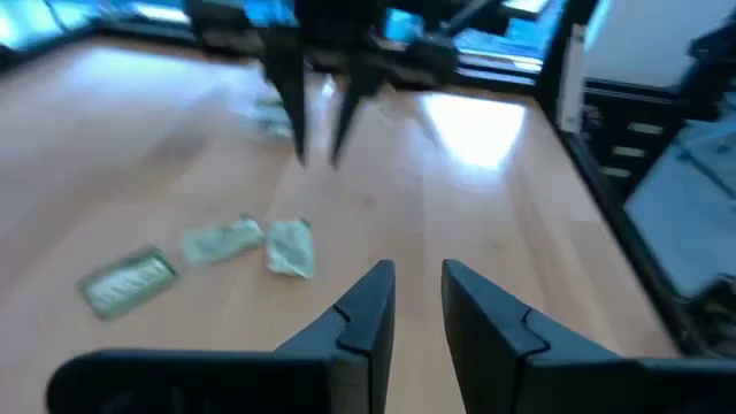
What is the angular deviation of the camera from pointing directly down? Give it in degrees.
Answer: ~49 degrees
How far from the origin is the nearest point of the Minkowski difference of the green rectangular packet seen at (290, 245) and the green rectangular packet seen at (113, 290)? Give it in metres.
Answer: ~0.065 m
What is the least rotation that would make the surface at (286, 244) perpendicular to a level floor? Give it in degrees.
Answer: ~88 degrees
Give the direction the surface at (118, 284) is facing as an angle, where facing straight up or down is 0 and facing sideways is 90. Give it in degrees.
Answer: ~2 degrees
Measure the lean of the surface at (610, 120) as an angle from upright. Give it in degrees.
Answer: ~4 degrees
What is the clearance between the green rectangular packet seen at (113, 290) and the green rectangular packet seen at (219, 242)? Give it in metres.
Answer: ~0.013 m
